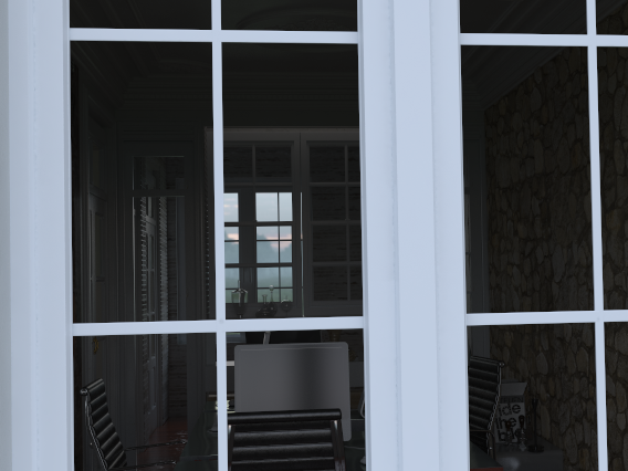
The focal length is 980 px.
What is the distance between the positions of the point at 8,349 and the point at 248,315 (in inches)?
236

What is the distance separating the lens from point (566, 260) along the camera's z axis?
18.2 feet

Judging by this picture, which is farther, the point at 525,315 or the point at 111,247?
the point at 111,247

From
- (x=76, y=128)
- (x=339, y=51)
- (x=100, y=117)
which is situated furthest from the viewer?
(x=100, y=117)

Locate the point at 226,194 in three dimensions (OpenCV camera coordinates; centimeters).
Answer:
(-69, -33, 781)

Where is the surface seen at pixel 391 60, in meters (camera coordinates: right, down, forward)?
(0.15, -0.33, 1.86)

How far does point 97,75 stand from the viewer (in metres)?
6.33

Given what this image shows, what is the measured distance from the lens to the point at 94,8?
18.0 ft

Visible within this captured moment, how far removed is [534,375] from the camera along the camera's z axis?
20.5ft

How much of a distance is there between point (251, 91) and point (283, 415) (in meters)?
4.29

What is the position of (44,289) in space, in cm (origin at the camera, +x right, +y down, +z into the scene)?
(-48, 10, 182)

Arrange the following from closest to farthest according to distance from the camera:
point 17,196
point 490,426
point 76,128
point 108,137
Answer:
point 17,196 → point 490,426 → point 76,128 → point 108,137

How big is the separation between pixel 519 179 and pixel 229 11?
2.31 metres

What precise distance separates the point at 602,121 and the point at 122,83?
358 cm

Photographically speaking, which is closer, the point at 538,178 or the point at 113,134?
the point at 538,178

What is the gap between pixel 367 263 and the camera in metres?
1.85

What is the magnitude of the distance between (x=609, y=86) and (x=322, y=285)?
3.51m

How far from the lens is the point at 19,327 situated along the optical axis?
180 centimetres

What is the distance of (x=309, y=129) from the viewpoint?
788 cm

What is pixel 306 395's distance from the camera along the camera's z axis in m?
4.14

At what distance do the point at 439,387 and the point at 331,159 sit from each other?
240 inches

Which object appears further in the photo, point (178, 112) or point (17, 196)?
point (178, 112)

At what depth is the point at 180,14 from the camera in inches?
222
